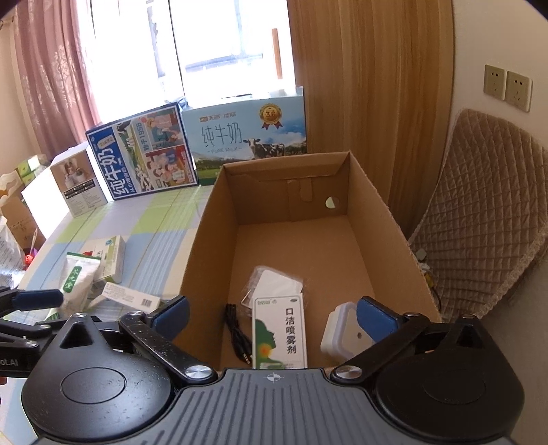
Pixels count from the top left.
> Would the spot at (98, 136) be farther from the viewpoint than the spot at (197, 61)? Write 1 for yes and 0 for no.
0
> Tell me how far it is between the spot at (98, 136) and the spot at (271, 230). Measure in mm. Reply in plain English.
Estimated: 507 mm.
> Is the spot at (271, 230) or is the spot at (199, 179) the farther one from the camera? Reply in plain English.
The more distant is the spot at (199, 179).
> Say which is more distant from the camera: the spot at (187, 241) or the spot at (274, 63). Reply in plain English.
It would be the spot at (274, 63).
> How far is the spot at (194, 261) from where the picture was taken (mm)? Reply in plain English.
About 251 mm.
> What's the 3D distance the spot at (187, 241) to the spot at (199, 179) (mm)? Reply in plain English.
Estimated: 212 mm.
